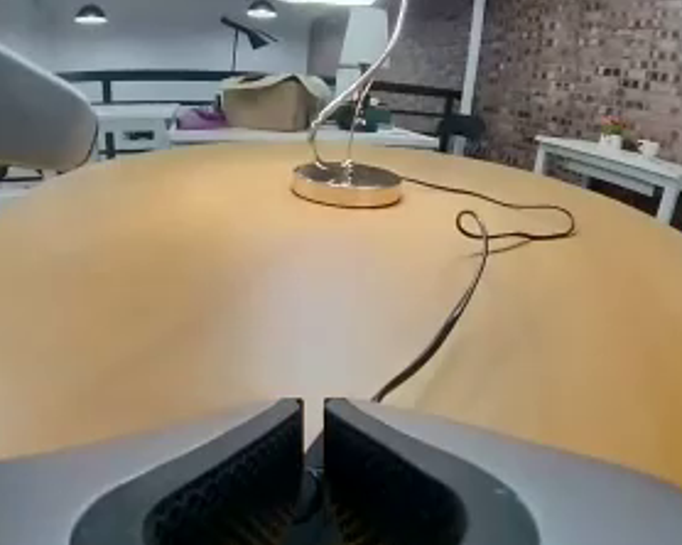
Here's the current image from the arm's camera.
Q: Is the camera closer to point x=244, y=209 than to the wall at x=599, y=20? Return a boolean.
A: true
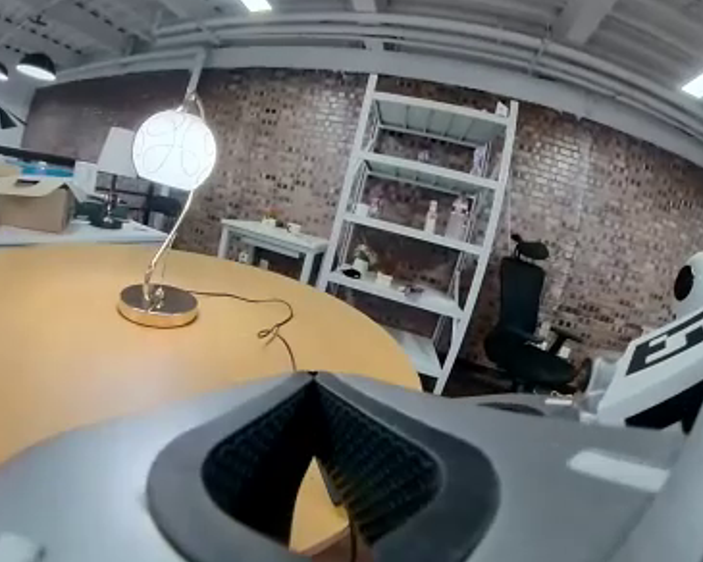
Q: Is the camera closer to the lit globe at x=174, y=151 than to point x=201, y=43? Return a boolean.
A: true
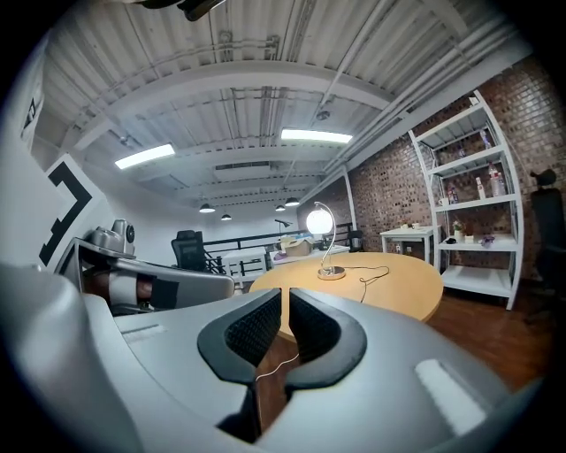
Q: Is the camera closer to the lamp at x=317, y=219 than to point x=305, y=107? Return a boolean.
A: true
